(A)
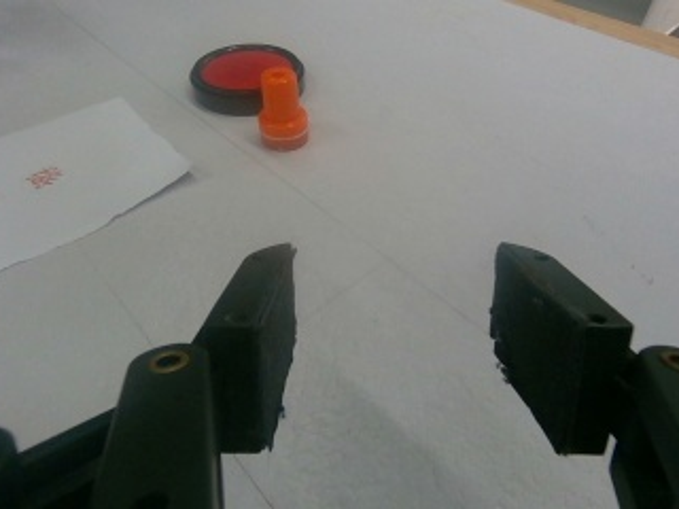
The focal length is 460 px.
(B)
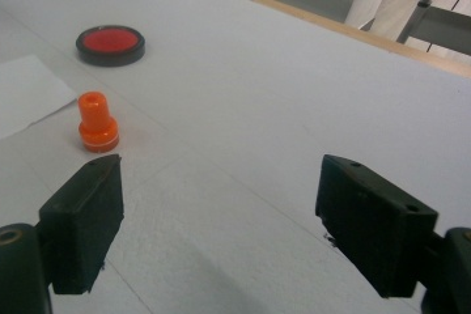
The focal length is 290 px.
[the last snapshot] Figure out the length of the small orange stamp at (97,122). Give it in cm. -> 4.0
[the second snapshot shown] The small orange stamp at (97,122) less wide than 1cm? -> No
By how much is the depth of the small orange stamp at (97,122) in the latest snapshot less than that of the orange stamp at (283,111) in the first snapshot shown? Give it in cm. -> 4.8
